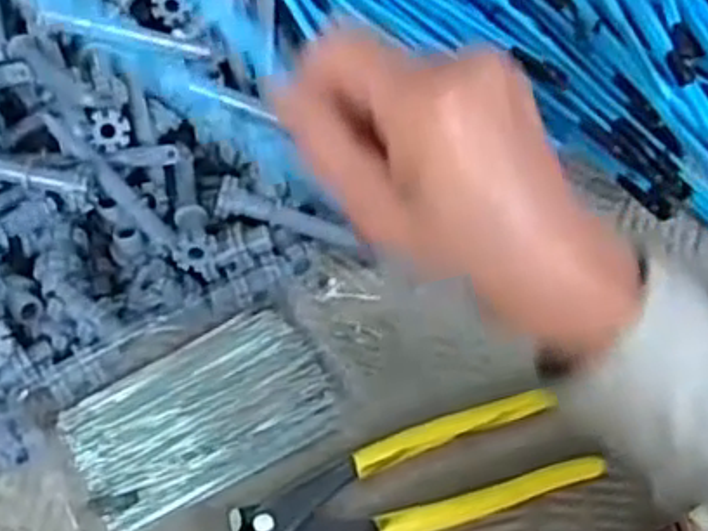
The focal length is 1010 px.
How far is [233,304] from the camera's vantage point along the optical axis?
1.674 ft

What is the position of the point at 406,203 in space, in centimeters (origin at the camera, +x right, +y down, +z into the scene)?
(1.7, -2.0, 32.3)

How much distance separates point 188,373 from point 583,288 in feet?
0.772

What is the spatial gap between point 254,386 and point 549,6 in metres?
0.242

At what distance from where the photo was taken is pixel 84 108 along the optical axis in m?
0.505

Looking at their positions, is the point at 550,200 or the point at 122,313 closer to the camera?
the point at 550,200

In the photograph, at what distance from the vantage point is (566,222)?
0.339 meters

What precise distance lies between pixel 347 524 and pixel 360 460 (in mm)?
29

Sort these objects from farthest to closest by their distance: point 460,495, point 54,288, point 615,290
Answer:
point 54,288 > point 460,495 > point 615,290

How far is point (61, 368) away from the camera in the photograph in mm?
492

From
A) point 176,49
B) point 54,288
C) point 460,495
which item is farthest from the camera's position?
point 176,49

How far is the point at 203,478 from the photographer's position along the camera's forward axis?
47.2cm

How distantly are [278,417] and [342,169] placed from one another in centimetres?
18.9

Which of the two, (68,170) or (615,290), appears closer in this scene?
(615,290)

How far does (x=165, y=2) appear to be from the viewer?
0.553m

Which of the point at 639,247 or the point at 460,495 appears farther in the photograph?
the point at 460,495

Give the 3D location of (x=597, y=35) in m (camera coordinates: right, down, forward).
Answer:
(0.120, -0.113, 0.500)

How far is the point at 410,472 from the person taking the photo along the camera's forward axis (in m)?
0.454

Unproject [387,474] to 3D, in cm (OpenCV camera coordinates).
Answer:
(1.5, 9.5, 45.5)

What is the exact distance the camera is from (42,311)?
19.46 inches

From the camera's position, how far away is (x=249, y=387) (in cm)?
49.4

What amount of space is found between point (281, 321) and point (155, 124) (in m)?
0.130

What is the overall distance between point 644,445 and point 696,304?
0.053m
